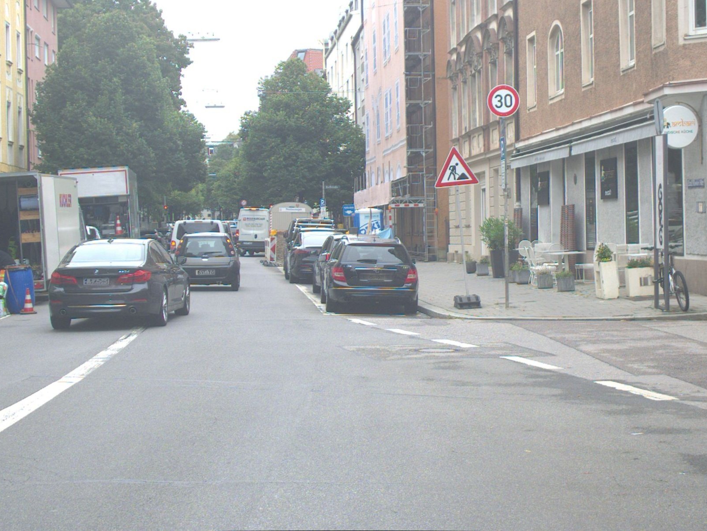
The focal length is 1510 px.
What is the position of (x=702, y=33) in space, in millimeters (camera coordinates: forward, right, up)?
(27671, 6367, 4196)

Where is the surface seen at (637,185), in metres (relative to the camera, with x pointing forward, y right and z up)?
(33.44, 6.27, 1.74)

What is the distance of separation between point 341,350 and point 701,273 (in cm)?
1164

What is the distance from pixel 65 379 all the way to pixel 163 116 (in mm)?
61150

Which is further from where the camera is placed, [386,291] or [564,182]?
[564,182]

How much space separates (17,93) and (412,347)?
5452cm

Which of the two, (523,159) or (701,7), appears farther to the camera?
(523,159)

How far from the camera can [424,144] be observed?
2884 inches

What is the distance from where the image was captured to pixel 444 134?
2646 inches

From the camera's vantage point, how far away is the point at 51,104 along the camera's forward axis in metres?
73.4

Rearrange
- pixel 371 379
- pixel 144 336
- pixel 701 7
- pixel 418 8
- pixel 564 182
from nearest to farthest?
1. pixel 371 379
2. pixel 144 336
3. pixel 701 7
4. pixel 564 182
5. pixel 418 8

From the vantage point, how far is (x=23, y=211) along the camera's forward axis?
126ft

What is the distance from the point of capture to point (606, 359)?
1801 cm

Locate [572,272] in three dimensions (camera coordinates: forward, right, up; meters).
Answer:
(31.91, 4.60, -0.15)

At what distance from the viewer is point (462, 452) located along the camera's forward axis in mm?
10727

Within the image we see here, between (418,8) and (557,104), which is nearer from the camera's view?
(557,104)

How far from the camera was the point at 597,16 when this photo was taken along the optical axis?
37.0m

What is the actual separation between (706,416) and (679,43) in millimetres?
16423

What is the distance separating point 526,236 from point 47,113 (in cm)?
4071

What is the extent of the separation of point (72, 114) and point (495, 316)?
4994cm

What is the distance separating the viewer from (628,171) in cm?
3397

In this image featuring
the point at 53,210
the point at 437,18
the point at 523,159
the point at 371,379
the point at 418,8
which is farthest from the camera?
the point at 437,18

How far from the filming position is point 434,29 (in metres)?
69.3
